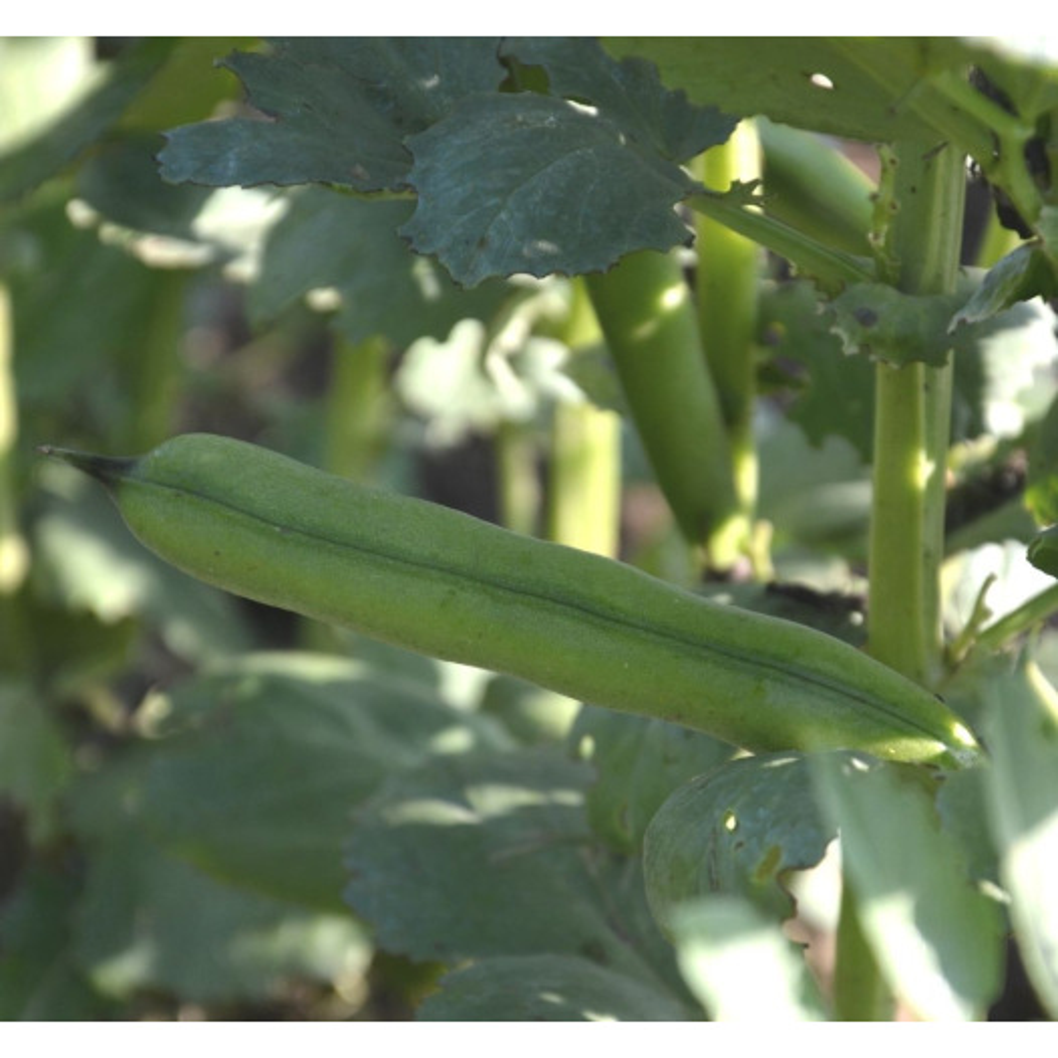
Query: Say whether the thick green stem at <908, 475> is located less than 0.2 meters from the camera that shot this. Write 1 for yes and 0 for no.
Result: 0
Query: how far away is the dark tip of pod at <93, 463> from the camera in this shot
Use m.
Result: 0.345
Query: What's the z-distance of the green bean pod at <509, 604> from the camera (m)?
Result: 0.340
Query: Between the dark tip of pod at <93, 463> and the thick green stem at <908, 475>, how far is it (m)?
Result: 0.118
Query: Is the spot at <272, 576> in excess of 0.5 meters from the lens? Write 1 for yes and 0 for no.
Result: 0
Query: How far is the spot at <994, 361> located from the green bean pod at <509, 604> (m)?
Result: 0.137
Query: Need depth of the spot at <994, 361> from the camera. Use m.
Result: 0.440
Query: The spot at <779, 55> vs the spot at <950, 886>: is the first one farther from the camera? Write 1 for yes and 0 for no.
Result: 1
